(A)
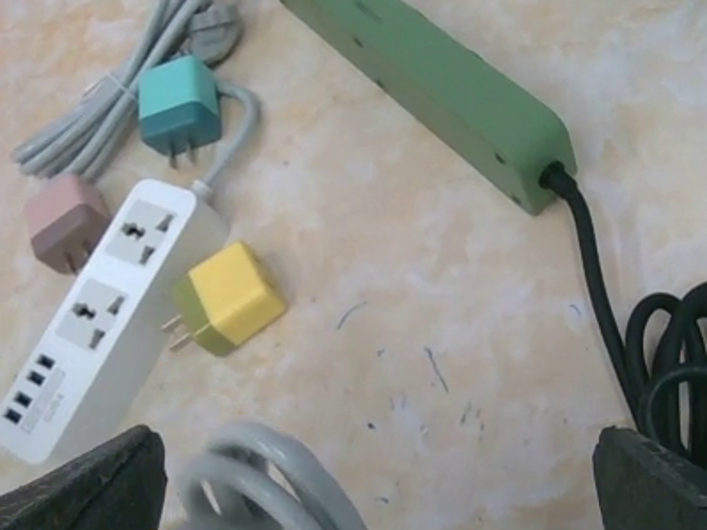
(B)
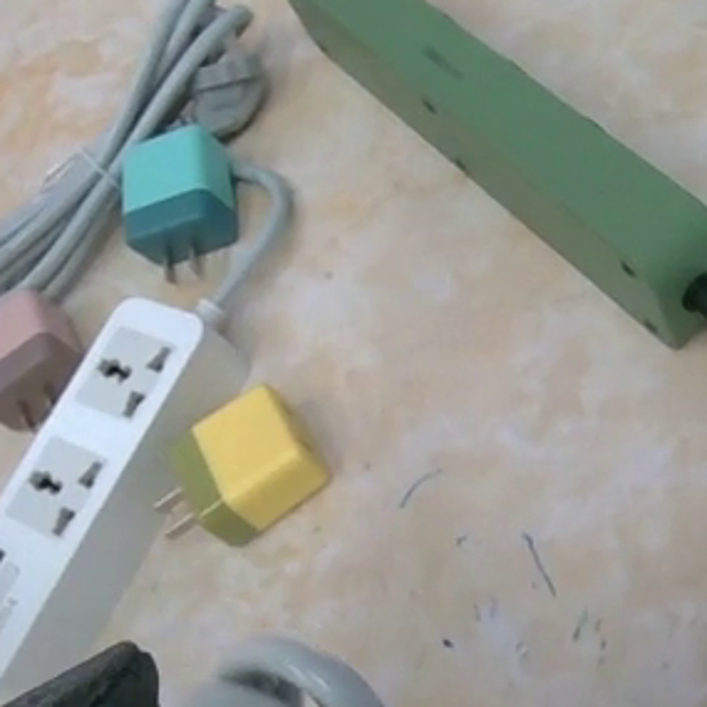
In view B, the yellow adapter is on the left.
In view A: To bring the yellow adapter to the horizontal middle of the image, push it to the right.
